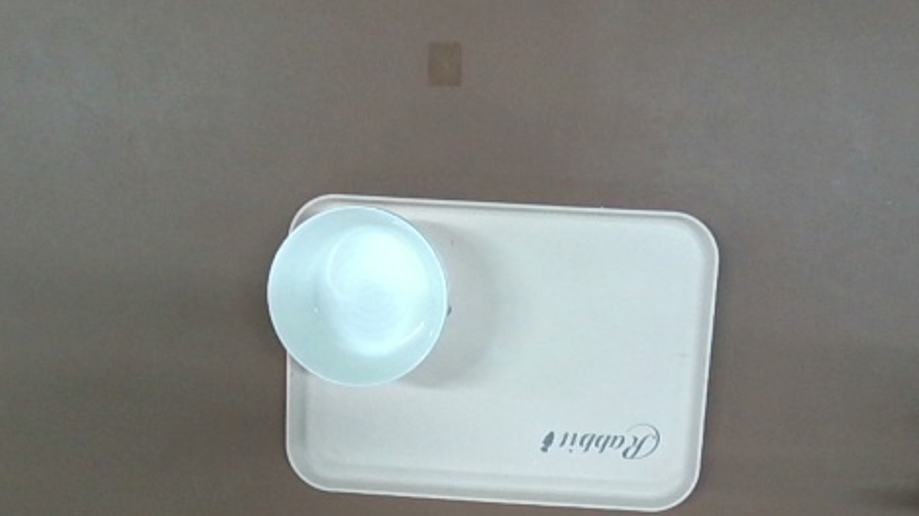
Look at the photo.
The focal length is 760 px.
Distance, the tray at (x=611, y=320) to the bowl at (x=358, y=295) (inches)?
7.2 in
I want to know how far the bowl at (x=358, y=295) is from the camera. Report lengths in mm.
543 mm
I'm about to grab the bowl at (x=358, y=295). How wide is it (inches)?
4.6 in
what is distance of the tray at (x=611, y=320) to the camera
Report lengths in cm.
55.3 cm
